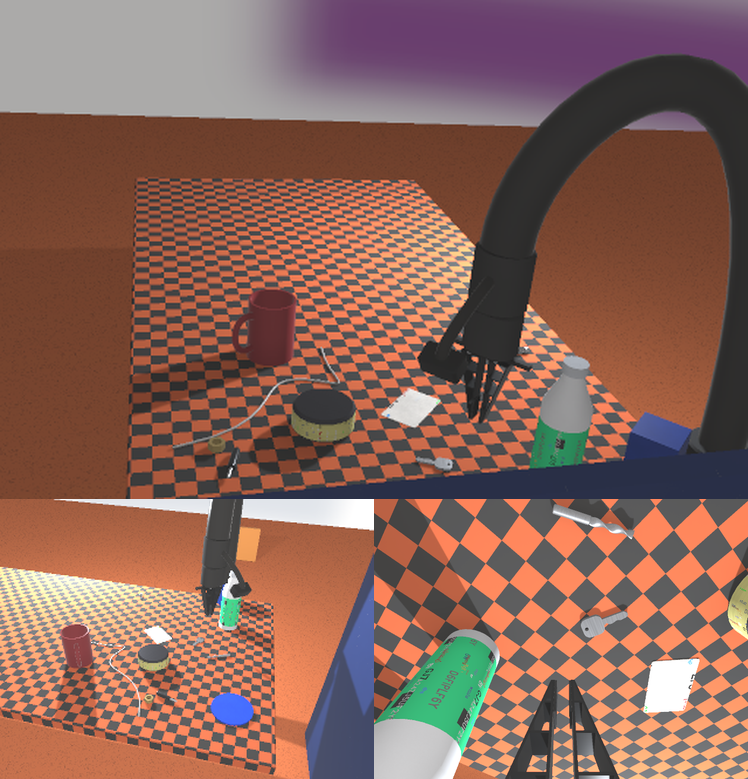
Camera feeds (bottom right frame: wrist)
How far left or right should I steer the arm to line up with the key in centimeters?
3.7 cm to the right, more or less.
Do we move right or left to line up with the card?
Easy: right.
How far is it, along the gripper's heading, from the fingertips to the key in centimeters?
7.7 cm along the approach axis.
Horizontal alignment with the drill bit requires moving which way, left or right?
Should be right.
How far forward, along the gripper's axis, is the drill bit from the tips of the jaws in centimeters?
Approximately 7.1 cm.
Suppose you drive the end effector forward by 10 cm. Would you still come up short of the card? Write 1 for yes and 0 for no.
0
